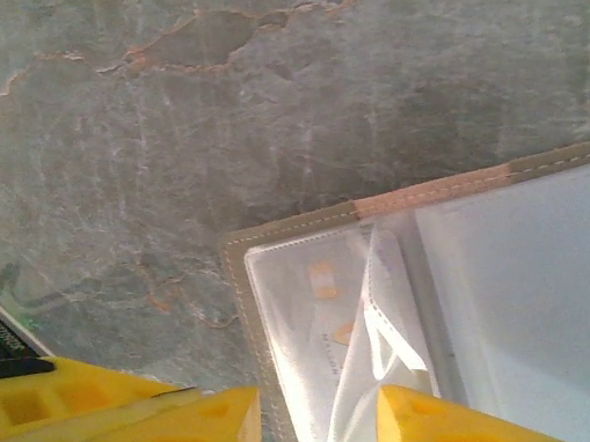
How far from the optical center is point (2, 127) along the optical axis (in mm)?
249

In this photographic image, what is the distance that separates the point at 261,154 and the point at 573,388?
0.108m

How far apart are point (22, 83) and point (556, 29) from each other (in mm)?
231

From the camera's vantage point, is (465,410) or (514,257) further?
(514,257)

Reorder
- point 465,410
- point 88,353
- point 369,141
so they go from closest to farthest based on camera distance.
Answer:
point 465,410
point 369,141
point 88,353

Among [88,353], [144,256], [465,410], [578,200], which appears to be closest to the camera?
[465,410]

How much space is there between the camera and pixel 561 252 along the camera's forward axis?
10.2cm

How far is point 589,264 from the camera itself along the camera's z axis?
0.324 feet

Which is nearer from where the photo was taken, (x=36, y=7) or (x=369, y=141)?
(x=369, y=141)

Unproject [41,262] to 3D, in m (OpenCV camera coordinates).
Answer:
(-0.144, 0.023, 0.262)

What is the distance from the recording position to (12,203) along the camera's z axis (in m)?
0.265

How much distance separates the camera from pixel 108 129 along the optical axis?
0.194m

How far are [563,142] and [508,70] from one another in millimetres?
21

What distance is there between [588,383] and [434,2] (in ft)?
0.310

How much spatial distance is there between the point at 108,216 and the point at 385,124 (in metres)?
0.143

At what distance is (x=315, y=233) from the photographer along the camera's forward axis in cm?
14.3

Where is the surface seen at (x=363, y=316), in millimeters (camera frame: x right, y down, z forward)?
(21, 29, 134)

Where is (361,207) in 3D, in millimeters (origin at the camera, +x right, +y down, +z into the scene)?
(19, -4, 131)

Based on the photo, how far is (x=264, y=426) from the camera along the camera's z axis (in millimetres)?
180

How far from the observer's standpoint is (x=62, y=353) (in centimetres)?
27.6

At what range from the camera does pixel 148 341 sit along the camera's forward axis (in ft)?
0.707

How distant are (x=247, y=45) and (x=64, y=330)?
20.9 cm

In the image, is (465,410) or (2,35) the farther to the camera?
(2,35)
